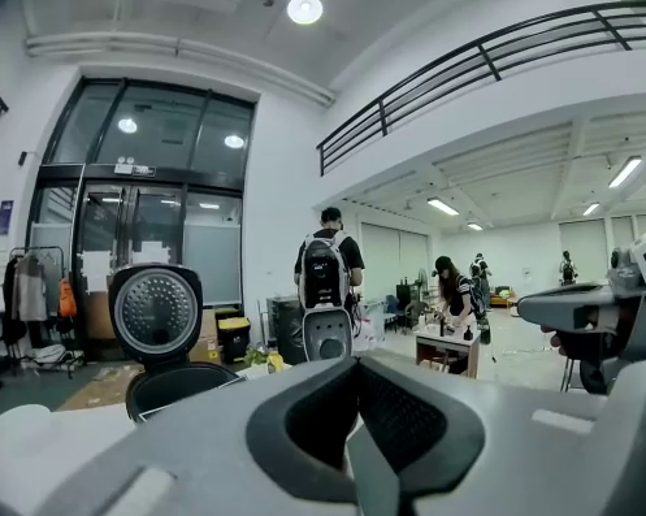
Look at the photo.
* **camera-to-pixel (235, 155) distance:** 3.1 metres
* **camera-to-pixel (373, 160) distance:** 2.3 metres
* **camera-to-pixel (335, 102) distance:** 3.4 metres
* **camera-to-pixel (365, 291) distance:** 4.1 metres
